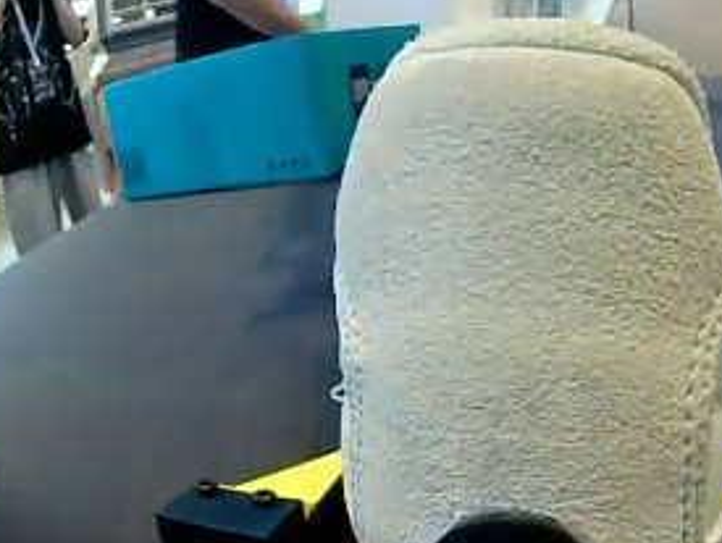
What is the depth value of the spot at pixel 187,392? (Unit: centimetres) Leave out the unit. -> 23.9
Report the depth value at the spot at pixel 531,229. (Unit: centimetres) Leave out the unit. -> 7.0
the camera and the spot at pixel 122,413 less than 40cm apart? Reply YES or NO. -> YES
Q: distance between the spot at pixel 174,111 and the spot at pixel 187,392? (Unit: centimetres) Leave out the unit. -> 41.5
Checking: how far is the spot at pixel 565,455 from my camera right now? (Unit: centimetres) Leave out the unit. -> 6.9
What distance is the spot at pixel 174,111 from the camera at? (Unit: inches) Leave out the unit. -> 22.3
